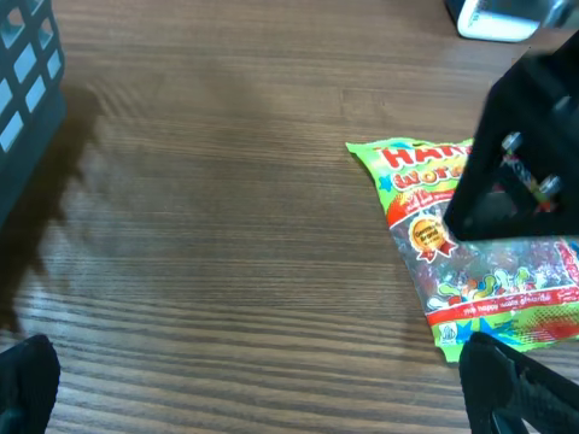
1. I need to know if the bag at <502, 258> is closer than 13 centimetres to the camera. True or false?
false
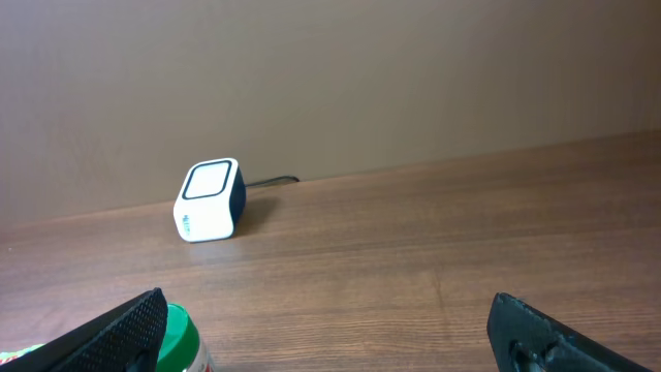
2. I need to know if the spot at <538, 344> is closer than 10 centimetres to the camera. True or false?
true
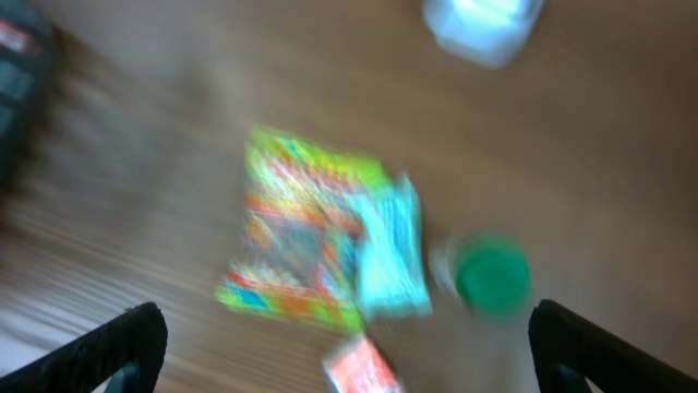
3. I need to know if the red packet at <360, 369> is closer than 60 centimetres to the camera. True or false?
true
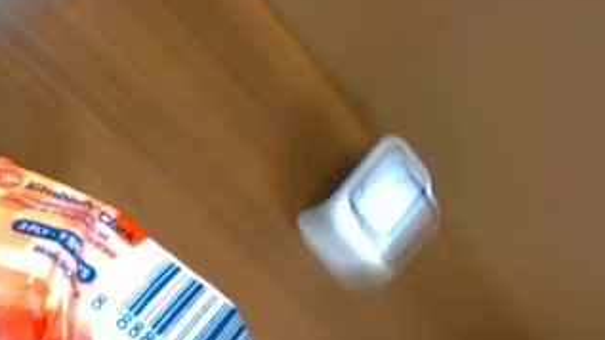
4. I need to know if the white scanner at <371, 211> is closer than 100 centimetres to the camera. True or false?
true
